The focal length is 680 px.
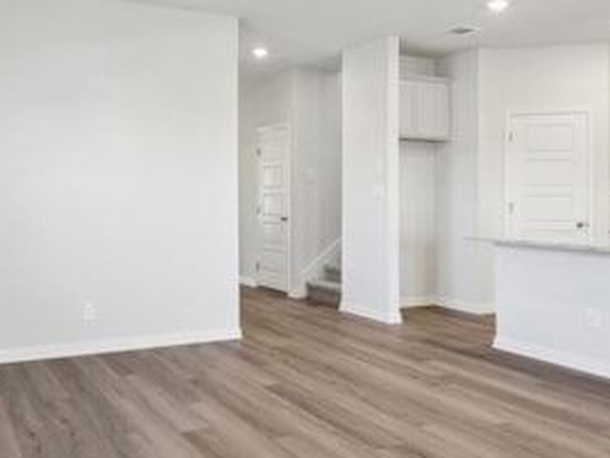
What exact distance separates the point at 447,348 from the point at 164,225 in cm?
248

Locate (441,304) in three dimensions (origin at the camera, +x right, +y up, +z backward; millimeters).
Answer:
(1468, -816, -7576)

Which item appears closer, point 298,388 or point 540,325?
point 298,388

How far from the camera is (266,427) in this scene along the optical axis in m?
3.64

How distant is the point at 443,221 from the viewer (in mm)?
7564

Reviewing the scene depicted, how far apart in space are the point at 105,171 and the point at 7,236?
864mm

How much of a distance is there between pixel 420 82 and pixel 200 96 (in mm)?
2763

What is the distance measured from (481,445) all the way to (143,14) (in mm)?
3935

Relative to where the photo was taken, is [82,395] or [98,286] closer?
[82,395]

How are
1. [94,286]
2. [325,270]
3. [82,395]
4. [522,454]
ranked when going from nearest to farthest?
1. [522,454]
2. [82,395]
3. [94,286]
4. [325,270]

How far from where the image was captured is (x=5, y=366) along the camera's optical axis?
4728 millimetres

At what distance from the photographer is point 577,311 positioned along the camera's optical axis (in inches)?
195

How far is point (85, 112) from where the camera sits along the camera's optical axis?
502 cm

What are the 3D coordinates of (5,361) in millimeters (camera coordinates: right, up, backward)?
(-2171, -951, -4803)

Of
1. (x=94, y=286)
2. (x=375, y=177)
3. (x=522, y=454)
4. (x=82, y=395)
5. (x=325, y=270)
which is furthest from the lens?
(x=325, y=270)

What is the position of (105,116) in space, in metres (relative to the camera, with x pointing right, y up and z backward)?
(-1.56, 0.88, -5.10)

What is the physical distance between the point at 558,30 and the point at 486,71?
2.96 ft

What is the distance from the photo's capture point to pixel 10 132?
4.74 meters

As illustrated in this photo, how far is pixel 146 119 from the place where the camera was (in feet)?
17.3

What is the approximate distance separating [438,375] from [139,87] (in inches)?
122

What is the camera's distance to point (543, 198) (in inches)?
277

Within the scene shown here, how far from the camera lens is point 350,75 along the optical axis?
7042 mm

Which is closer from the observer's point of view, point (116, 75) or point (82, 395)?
point (82, 395)
